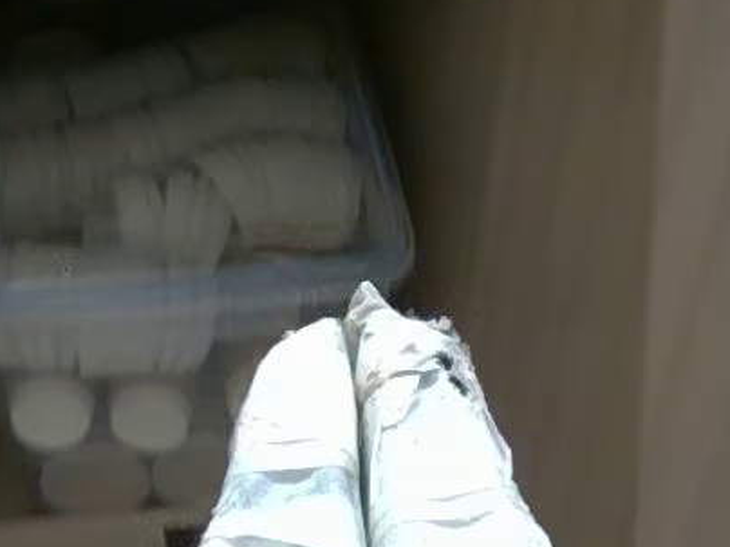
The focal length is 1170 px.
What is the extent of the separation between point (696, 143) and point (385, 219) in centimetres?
36.6

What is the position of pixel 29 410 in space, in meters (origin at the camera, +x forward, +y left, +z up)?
(0.768, 0.228, -0.092)

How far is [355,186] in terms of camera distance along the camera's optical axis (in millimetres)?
863

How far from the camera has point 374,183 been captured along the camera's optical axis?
823 millimetres

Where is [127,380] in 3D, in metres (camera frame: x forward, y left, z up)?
(0.766, 0.160, -0.070)

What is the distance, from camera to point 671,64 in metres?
0.445

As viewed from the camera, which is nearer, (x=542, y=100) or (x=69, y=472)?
(x=542, y=100)

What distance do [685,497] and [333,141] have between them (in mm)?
484

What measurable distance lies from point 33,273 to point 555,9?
14.19 inches

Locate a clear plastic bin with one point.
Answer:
(176, 284)

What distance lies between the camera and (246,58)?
966 mm

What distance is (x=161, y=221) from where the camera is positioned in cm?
79.3

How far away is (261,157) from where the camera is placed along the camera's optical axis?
0.848 metres

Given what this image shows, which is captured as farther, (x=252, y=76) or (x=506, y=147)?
(x=252, y=76)

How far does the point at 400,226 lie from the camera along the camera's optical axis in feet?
2.493

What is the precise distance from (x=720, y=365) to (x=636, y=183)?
8.8cm

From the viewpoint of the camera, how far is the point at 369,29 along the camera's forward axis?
926 millimetres

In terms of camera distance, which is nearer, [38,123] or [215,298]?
[215,298]
